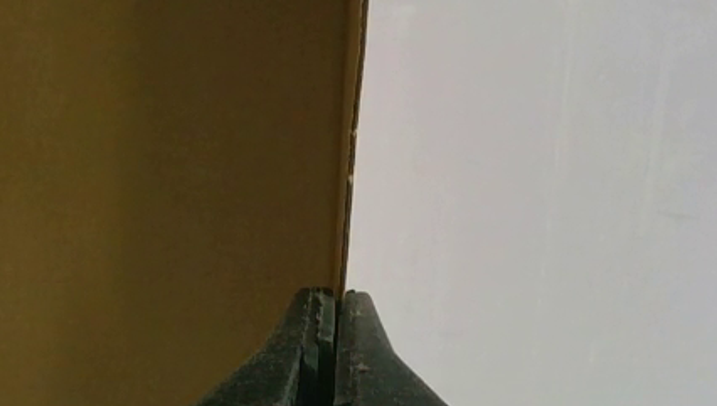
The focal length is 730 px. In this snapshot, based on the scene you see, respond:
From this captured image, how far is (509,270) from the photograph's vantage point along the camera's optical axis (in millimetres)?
545

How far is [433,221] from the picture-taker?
55.0 cm

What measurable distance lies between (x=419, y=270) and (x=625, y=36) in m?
0.22

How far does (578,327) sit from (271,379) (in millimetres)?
486

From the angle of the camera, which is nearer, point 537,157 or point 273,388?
point 273,388

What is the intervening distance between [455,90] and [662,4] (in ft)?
0.50

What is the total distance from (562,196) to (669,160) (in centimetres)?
7.7

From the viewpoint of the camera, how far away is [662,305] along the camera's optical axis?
20.82 inches

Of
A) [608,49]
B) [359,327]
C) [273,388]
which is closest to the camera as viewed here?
[273,388]

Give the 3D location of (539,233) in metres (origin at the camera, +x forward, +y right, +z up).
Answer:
(0.537, 0.133, -0.022)

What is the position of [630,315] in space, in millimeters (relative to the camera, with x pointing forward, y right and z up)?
(534, 200, -83)

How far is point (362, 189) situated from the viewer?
1.826ft

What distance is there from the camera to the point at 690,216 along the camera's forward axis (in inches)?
20.28

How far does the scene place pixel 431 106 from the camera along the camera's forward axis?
0.54 meters

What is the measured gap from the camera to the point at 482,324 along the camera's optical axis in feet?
1.82

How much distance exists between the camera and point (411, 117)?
0.54 meters

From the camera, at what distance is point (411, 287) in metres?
0.56

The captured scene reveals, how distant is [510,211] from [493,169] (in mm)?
34

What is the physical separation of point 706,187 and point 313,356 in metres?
0.48

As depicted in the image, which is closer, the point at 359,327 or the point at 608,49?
the point at 359,327

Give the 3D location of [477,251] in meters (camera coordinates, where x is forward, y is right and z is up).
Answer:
(0.548, 0.089, -0.037)

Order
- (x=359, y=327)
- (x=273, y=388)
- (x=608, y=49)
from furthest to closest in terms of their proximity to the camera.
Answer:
1. (x=608, y=49)
2. (x=359, y=327)
3. (x=273, y=388)
